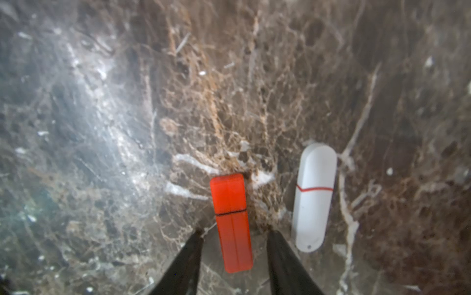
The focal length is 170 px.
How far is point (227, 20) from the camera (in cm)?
7.0
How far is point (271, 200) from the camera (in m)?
0.095
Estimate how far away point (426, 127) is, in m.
0.091
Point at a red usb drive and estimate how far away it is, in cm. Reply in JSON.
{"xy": [228, 189], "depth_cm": 8.3}
